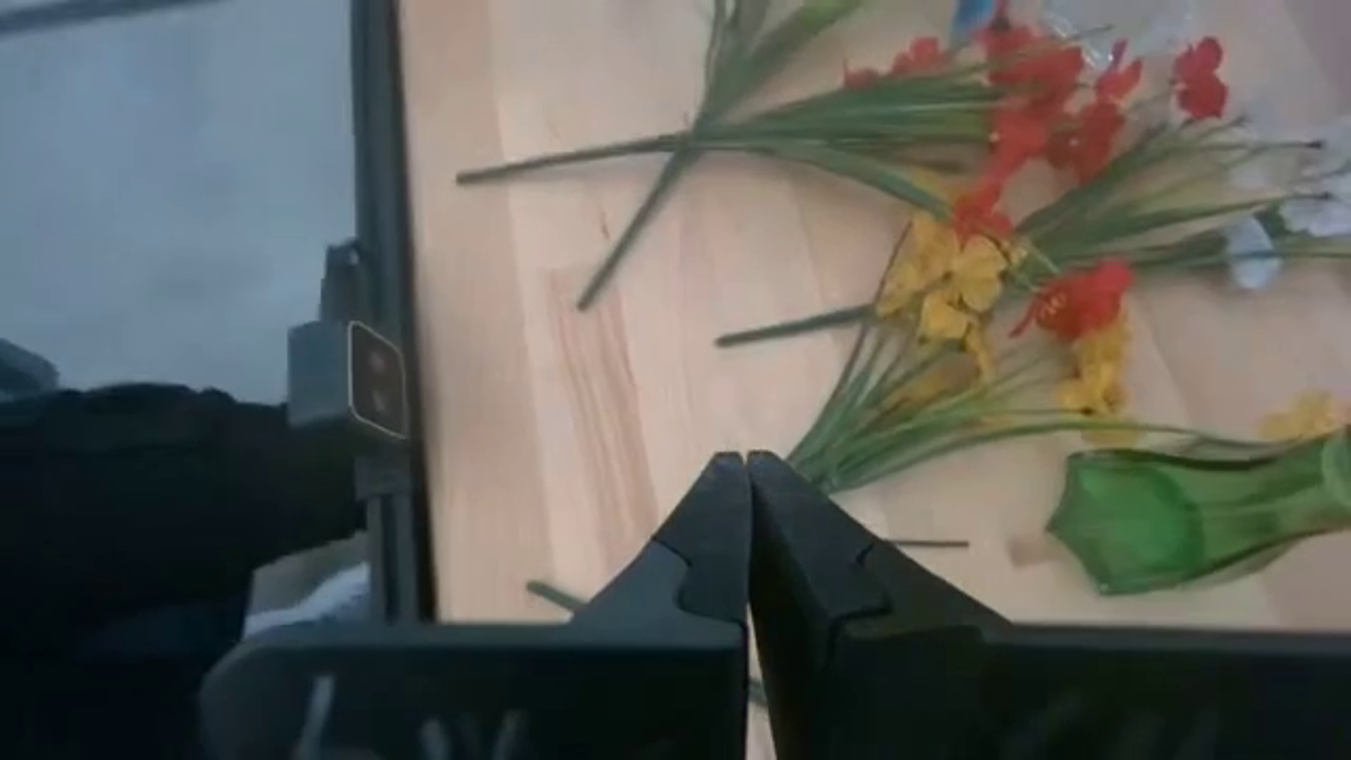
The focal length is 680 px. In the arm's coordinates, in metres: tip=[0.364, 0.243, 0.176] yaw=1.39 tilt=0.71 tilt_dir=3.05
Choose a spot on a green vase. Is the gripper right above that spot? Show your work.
Green vase: at (1166, 520)
Where the gripper would land: (735, 573)
Offset right in the image ≈ 0.169 m
Offset up in the image ≈ 0.019 m
Image right, in the arm's axes = (cos(yaw), sin(yaw)) = (cos(1.39), sin(1.39)) = (0.180, 0.984)
Image up, in the arm's axes = (-sin(yaw), cos(yaw)) = (-0.984, 0.180)
Move = offset right × image right + offset up × image up = 0.169 × (0.180, 0.984) + 0.019 × (-0.984, 0.180) = (0.012, 0.170) m
New position = tip + move = (0.364, 0.243) + (0.012, 0.170) = (0.376, 0.413) m
Length of the move = √(0.012² + 0.170²) = 0.170 m
Lined up (within 0.02 m)? 0.170 ≥ 0.02, so no
